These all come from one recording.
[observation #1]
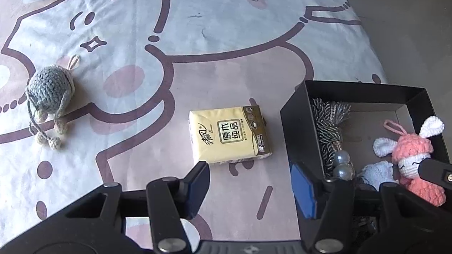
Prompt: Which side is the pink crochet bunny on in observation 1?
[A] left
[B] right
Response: [B] right

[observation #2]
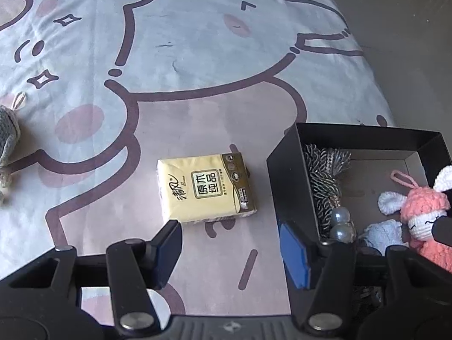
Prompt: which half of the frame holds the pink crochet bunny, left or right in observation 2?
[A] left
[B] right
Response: [B] right

